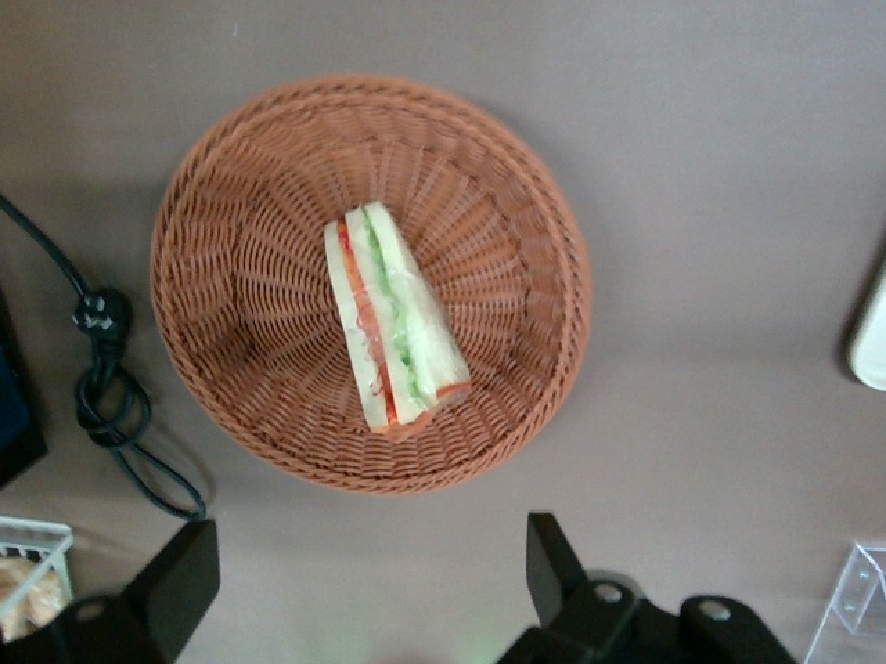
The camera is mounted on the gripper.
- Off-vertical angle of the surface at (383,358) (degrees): 46
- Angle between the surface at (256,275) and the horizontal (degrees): 5
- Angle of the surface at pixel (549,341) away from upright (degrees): 26
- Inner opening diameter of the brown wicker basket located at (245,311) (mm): 271
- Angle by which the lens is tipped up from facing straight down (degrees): 22
